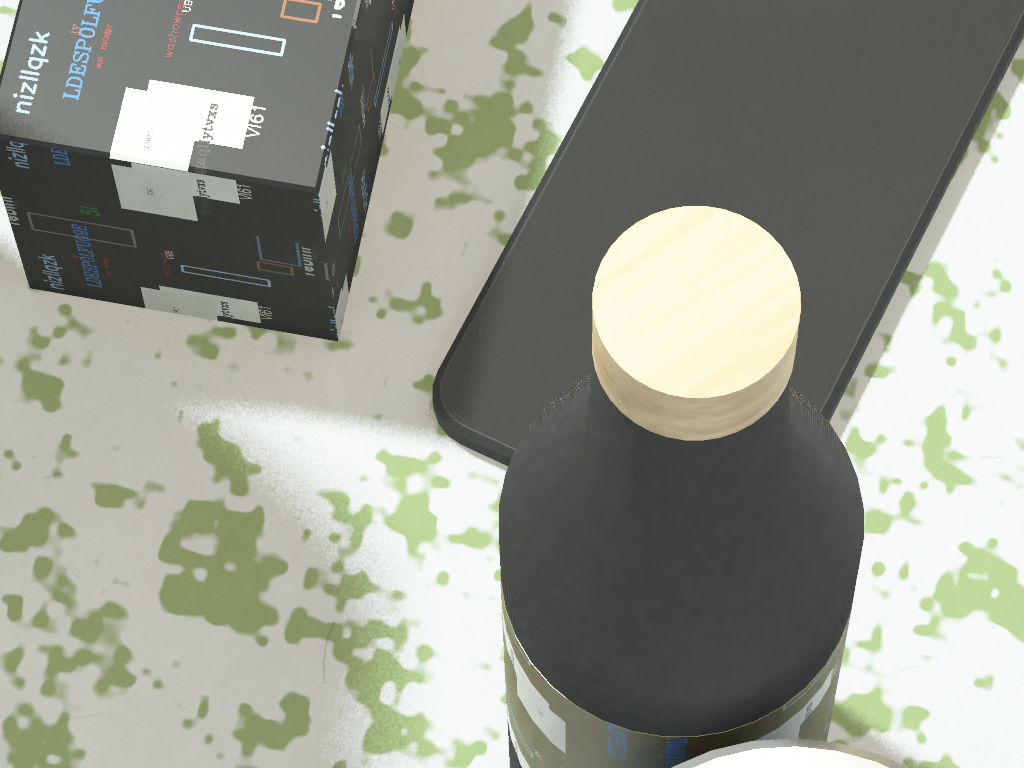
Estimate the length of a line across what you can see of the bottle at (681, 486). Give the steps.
Real size ≈ 5.8 cm
Endpoints: (503, 486), (859, 486)
Size in the image = 859 - 503 = 356 px
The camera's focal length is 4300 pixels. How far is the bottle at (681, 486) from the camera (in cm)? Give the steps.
Depth = focal length × real size / size in the image = 4300 × 5.8 / 356 = 70.1 cm
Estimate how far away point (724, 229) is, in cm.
62.2
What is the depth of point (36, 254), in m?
0.852
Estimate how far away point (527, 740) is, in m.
0.768
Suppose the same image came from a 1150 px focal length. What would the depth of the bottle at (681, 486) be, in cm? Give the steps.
Depth = focal length × real size / size in the image = 1150 × 5.8 / 356 = 18.7 cm
